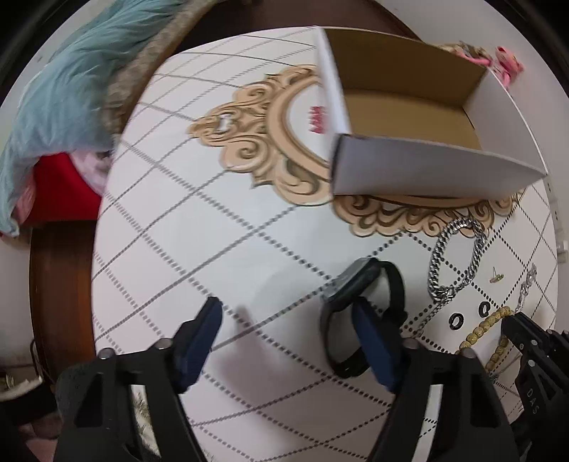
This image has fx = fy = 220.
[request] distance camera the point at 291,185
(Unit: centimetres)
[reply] roughly 15.2 cm
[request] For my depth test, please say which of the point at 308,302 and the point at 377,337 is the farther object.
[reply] the point at 308,302
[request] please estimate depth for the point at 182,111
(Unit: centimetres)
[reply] roughly 18.3 cm
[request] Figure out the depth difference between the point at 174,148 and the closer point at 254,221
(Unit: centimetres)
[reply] roughly 2.3 cm
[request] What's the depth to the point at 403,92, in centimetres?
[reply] roughly 15.4 cm
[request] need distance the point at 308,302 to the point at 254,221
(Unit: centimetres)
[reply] roughly 6.6 cm
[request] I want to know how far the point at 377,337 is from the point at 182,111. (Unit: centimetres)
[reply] roughly 25.4 cm
